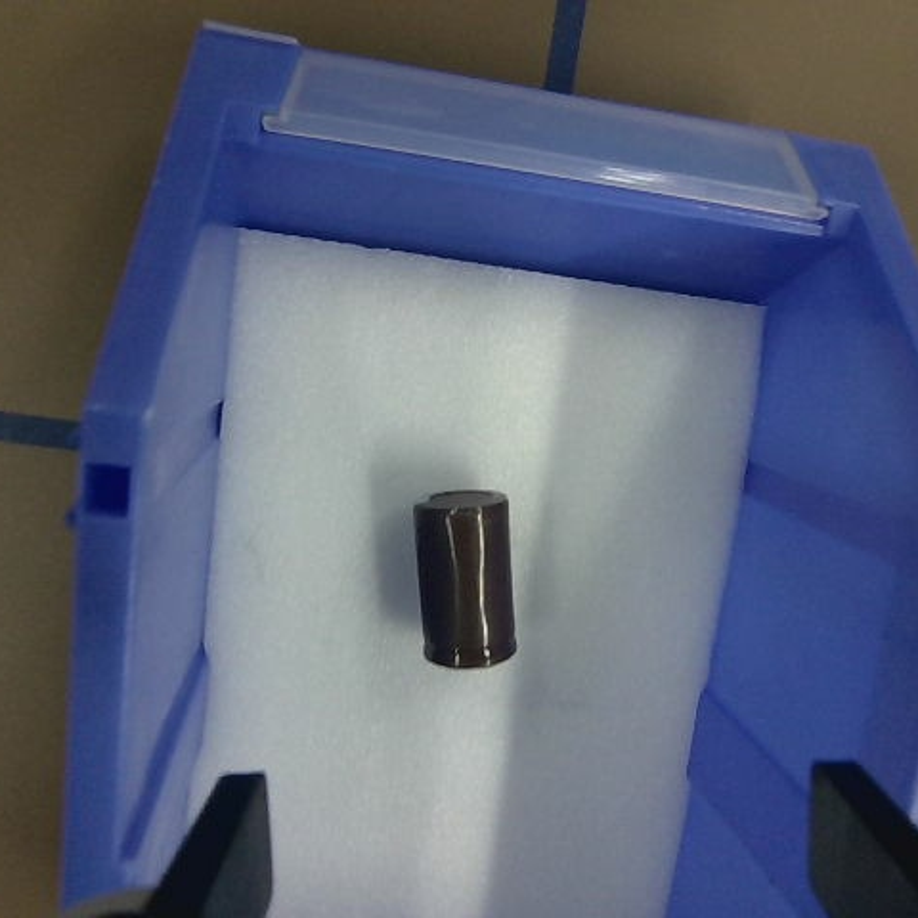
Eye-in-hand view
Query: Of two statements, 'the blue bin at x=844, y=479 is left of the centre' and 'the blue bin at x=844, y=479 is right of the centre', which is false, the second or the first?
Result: the first
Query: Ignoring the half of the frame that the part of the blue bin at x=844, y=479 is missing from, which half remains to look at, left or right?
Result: right
